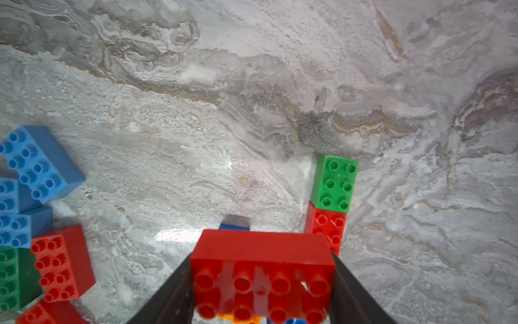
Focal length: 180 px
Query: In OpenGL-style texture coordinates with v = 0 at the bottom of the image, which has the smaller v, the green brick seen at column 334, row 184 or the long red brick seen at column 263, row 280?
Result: the long red brick
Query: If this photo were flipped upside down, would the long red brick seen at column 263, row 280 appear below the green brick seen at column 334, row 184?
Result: no
